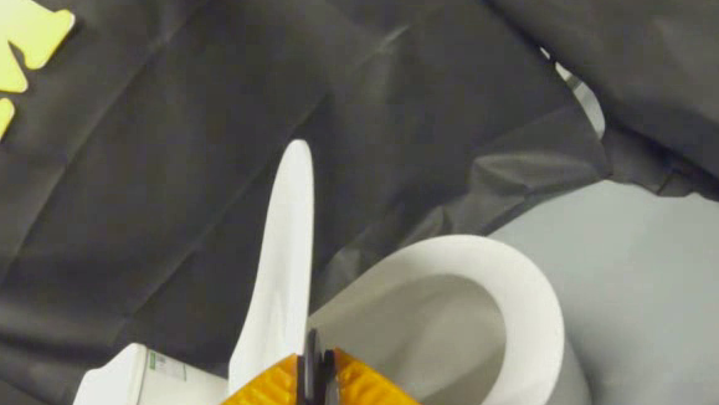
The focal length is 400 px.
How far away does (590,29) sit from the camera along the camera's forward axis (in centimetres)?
60.5

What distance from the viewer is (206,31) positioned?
78.3 cm

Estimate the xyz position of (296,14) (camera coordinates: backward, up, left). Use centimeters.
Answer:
(-82.7, 50.2, 13.6)

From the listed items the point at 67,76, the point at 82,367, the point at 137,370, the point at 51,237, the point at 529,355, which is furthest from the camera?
the point at 82,367

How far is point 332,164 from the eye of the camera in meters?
1.040

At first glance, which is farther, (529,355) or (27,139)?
(27,139)

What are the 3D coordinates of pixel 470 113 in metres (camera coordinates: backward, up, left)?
(-1.000, 0.264, -0.293)

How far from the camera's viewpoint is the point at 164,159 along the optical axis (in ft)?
2.861

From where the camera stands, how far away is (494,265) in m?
0.455

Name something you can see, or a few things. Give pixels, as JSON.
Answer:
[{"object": "pale wall", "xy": [691, 293]}, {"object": "toilet lid", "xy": [283, 256]}]

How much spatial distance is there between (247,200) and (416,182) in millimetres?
466

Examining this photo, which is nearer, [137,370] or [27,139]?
[137,370]

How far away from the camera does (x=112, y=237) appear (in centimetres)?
89.7

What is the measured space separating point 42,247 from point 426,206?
1108mm

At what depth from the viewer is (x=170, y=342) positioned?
3.619ft

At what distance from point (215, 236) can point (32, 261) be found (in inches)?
21.76

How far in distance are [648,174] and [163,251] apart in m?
1.288

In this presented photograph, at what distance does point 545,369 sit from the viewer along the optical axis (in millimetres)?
320
